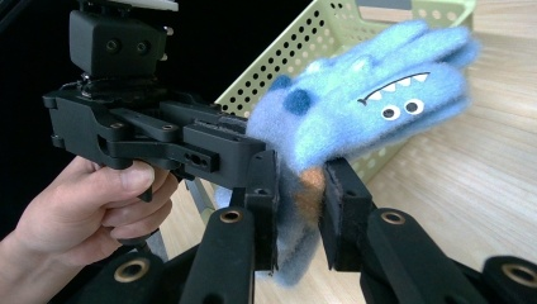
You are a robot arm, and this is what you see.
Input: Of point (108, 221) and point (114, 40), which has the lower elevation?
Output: Point (108, 221).
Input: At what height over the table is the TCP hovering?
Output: 16.9 cm.
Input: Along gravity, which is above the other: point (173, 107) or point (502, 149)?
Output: Point (173, 107).
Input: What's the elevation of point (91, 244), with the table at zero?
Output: 16.2 cm.
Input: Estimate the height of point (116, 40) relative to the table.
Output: 23.1 cm.
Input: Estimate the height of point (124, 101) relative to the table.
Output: 21.0 cm.
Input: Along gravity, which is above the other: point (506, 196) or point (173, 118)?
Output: Point (173, 118).
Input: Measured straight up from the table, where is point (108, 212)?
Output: 17.1 cm.
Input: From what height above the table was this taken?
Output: 24.9 cm.
